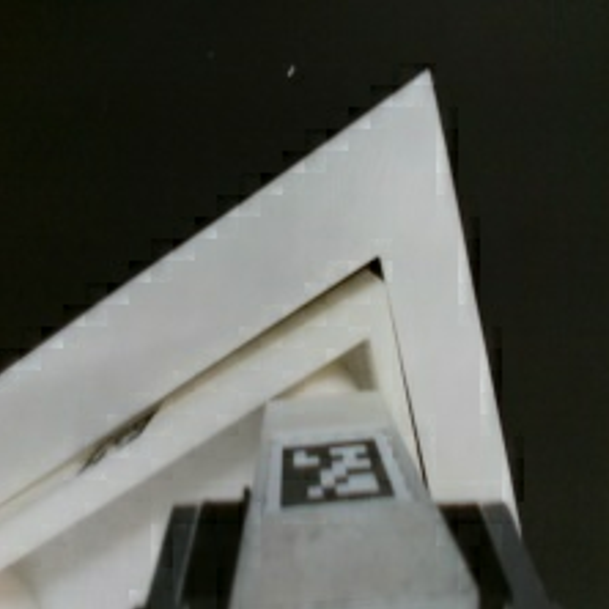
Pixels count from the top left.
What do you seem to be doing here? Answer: Possibly reaching towards a white frame's corner.
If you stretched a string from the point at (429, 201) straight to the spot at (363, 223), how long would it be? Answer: 17 millimeters
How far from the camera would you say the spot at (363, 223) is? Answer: 112 millimeters
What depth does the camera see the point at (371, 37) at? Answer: 133 millimeters
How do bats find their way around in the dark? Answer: Many bats make high-pitched calls and listen for the echoes.
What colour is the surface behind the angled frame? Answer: Very dark, almost black.
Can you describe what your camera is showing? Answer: The corner of a white frame-like object with a recessed inner part stands out against a dark background, with a pale gripper part bearing a black-and-white square marker in front of it.
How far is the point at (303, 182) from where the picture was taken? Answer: 112 millimeters
